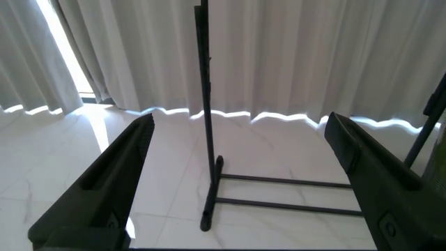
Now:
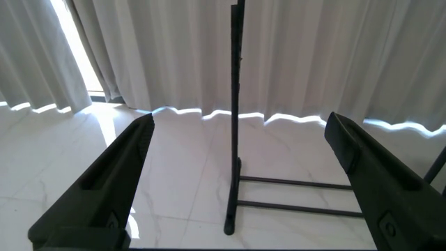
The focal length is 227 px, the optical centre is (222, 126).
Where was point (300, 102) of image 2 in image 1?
[286, 100]
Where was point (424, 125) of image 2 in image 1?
[409, 122]
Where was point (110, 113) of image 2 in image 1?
[101, 114]
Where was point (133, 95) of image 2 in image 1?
[122, 96]
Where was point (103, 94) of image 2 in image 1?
[93, 95]
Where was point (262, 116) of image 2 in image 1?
[248, 114]
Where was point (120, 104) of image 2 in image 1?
[111, 105]
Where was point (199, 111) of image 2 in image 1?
[187, 111]
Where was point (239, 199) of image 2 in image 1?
[218, 196]
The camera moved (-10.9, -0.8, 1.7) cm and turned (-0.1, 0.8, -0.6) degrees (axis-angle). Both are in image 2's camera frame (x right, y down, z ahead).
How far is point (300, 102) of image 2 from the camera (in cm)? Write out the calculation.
Match in image 1: (286, 100)
Lens distortion: small
Corrected for the turn = (286, 100) rotated by (0.1, -0.8, 0.6) degrees = (283, 100)
Shift in x = 283 − 300 = -17 px
Pixels from centre = 283 − 222 = 61 px
Depth = (focal length × move right − pixels from centre × move ahead) / shift = (227 × (-10.9) − 61 × 1.7) / (-17) = (-2474.3 − 103.7) / (-17) = -2578 / (-17) = 151.6 cm
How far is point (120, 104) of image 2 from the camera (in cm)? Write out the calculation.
Match in image 1: (111, 105)
Lens distortion: small
Corrected for the turn = (111, 105) rotated by (0.1, -0.8, 0.6) degrees = (107, 103)
Shift in x = 107 − 120 = -13 px
Pixels from centre = 107 − 222 = -115 px
Depth = (focal length × move right − pixels from centre × move ahead) / shift = (227 × (-10.9) − (-115) × 1.7) / (-13) = (-2474.3 − (-195.5)) / (-13) = -2278.8 / (-13) = 175.3 cm
